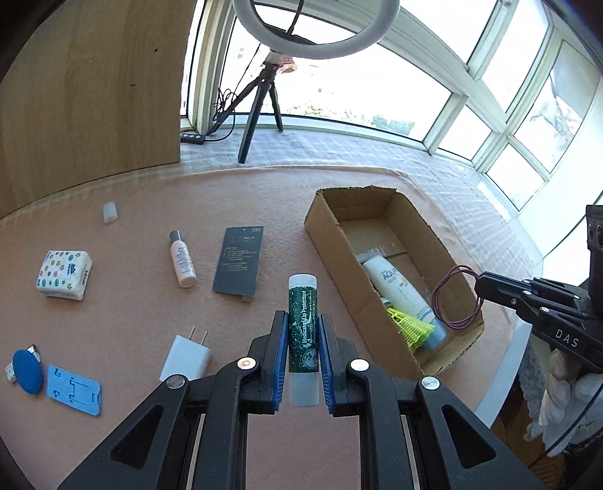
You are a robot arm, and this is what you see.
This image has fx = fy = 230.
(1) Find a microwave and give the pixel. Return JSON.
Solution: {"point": null}
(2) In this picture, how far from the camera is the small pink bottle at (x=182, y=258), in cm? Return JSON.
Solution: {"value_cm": 22.8}
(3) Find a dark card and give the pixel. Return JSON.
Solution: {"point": [238, 260]}
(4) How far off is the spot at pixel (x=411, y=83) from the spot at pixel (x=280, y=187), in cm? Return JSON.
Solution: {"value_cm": 65.2}
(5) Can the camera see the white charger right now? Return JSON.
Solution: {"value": true}
